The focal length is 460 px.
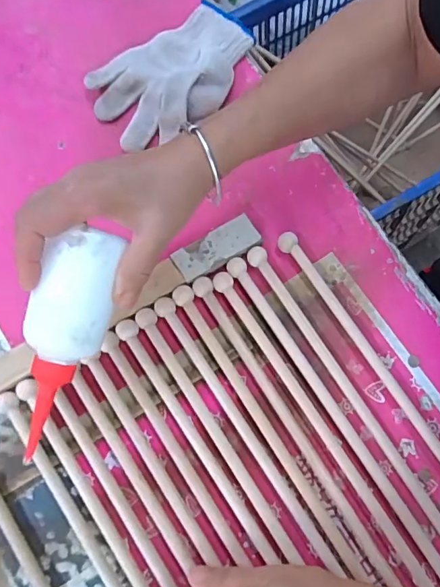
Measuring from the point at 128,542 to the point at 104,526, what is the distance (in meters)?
0.03

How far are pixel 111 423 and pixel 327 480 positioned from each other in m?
0.20

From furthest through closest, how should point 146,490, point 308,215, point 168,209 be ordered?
1. point 308,215
2. point 146,490
3. point 168,209

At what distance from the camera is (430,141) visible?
1071 mm

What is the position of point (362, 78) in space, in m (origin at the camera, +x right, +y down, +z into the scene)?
(0.114, -0.163, 0.357)

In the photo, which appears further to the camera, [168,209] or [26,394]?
[26,394]

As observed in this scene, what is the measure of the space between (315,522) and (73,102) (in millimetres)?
474

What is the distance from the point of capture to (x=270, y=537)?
0.37m

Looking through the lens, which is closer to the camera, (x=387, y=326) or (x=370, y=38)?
(x=370, y=38)

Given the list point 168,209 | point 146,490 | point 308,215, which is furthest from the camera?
point 308,215

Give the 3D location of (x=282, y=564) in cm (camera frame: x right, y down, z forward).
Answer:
(5.3, 21.7, 34.8)

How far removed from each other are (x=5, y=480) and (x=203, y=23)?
1.590 feet

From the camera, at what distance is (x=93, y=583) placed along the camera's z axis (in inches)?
14.90

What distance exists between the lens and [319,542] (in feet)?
1.20

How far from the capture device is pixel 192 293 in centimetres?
43.4

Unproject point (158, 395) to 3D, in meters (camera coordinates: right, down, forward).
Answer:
(-0.050, 0.095, 0.416)

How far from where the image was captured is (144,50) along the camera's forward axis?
0.51 meters

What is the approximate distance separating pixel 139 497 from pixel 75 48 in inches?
18.31

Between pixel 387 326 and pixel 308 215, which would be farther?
pixel 308 215

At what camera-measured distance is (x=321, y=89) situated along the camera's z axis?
353 millimetres

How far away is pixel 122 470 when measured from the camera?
1.320ft

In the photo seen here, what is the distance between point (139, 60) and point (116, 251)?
0.854 ft

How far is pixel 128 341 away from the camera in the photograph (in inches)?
16.83
